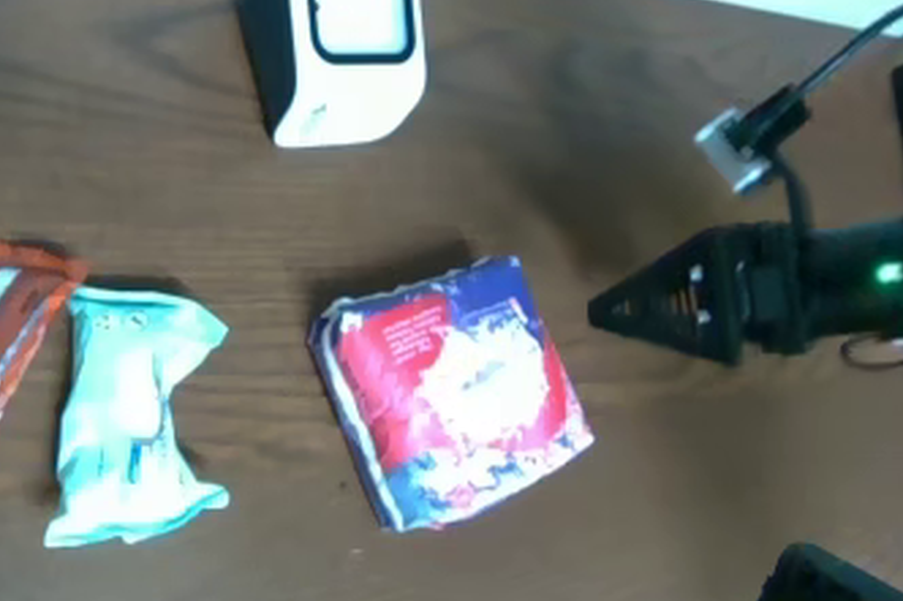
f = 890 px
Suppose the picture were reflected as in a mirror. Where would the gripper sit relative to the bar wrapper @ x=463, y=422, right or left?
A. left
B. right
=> B.
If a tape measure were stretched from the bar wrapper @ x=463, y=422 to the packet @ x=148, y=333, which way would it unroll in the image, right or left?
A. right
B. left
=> B.
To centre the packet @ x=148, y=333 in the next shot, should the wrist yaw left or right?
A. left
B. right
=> A.
